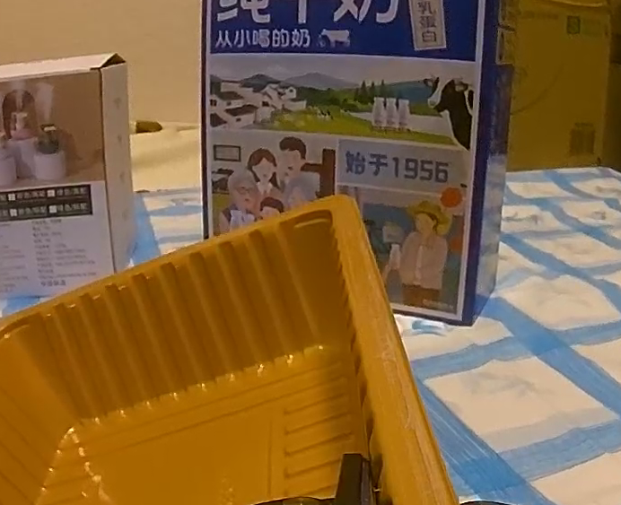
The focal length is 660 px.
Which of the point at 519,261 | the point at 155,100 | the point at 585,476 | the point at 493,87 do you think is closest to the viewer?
the point at 585,476

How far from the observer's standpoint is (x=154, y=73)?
1.284 meters

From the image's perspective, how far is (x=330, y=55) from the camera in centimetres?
46.2

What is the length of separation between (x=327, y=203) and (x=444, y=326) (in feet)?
0.580

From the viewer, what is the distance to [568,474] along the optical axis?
298 millimetres

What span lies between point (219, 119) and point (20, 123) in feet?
0.524

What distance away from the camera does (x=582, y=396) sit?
36.7 centimetres

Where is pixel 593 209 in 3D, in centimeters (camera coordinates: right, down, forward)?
(34.6, -5.8, 77.6)

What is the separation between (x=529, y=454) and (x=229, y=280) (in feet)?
0.576

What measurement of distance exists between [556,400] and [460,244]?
0.136m

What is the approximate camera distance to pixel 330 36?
18.06 inches

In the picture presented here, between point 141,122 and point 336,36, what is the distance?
3.038ft

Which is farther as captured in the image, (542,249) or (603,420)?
(542,249)

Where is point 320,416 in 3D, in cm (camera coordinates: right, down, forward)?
(0.4, 6.5, 26.3)

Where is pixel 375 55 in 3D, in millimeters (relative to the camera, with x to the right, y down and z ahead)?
(42, -136, 448)

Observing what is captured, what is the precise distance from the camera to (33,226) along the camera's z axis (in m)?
0.512

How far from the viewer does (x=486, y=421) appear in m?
0.347

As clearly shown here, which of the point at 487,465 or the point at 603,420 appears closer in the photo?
the point at 487,465

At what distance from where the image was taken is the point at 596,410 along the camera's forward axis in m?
0.352

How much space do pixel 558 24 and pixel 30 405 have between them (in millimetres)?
892

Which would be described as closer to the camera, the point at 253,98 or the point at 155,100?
the point at 253,98

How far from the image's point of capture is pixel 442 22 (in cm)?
42.2

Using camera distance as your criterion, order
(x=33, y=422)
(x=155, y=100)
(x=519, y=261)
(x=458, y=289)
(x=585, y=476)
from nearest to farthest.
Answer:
(x=585, y=476)
(x=33, y=422)
(x=458, y=289)
(x=519, y=261)
(x=155, y=100)
